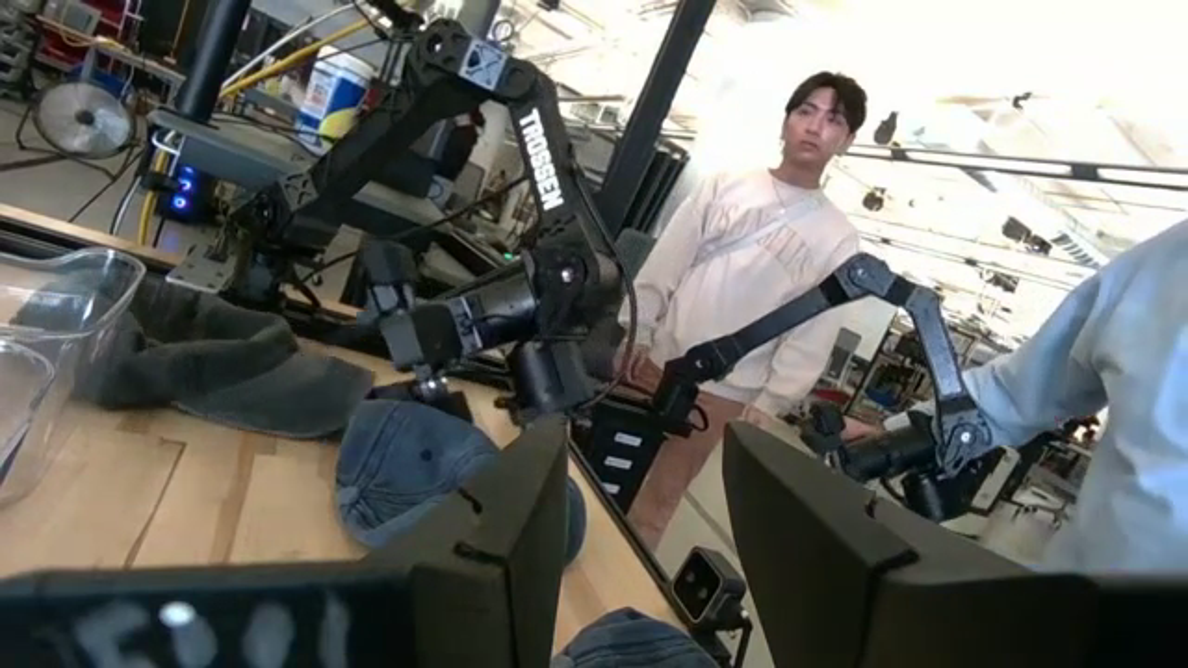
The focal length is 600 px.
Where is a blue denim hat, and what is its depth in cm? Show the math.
Location: (414, 451)
Edge pixels: (339, 504), (448, 414)
Size in pixels = sqrt((448 - 339)**2 + (504 - 414)**2) = 141 px
Actual size ~ 9.6 cm
Depth = focal length * actual size / size in pixels = 600 * 9.6 / 141 = 40.9 cm
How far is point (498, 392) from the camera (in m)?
0.577
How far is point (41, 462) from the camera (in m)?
0.289
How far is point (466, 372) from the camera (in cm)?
58.6
